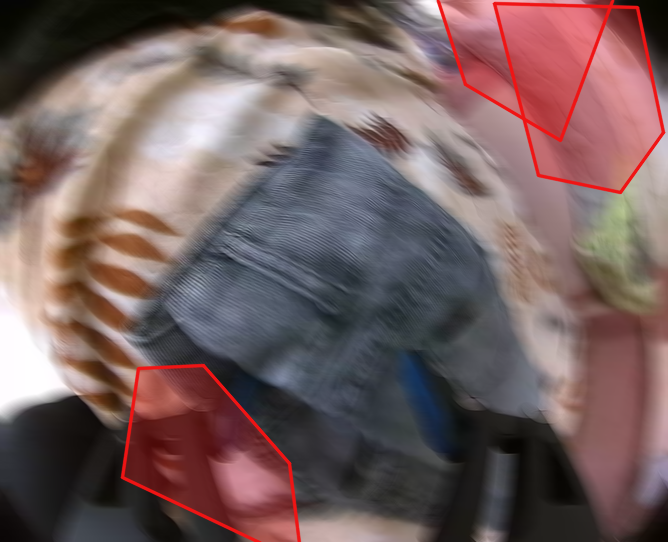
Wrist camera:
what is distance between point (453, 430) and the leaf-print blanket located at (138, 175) 18.7 cm
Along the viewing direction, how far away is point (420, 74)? 34.2 cm
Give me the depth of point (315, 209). 11.3 cm
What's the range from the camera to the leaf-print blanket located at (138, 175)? 10.4 cm
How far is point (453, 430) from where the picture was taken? 6.3 cm
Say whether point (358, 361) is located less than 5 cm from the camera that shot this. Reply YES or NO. NO
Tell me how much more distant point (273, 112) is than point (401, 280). 4.2 cm
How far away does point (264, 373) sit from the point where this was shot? 9.4 cm
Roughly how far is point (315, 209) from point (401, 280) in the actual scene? 5.2 cm
